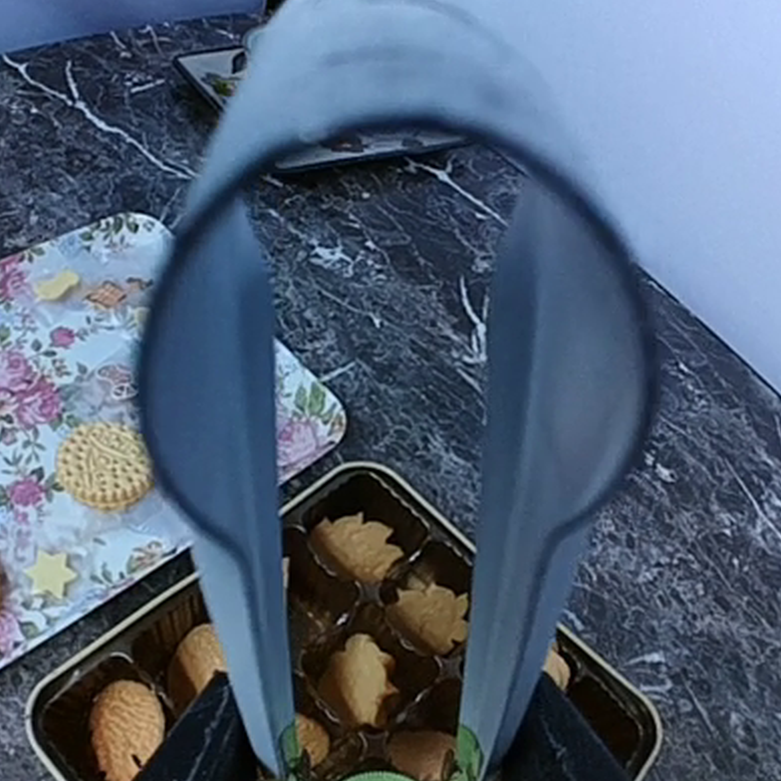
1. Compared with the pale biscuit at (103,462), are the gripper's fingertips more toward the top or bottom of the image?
bottom
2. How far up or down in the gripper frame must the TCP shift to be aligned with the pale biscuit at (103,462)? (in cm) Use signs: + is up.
-8.6
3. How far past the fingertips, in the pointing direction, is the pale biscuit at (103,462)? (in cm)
18.5
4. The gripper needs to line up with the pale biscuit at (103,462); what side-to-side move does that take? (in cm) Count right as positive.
-12.7
